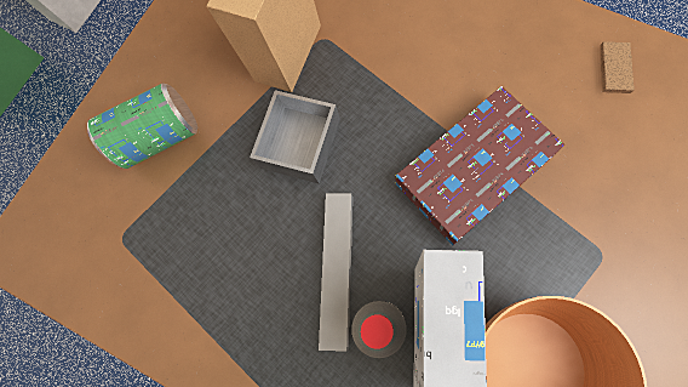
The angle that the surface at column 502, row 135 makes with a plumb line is 90 degrees.
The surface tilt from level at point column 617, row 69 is 0 degrees.
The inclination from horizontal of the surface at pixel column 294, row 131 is 0 degrees.
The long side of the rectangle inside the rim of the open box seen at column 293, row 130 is 0.088m.
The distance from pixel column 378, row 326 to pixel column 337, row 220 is 0.180m.
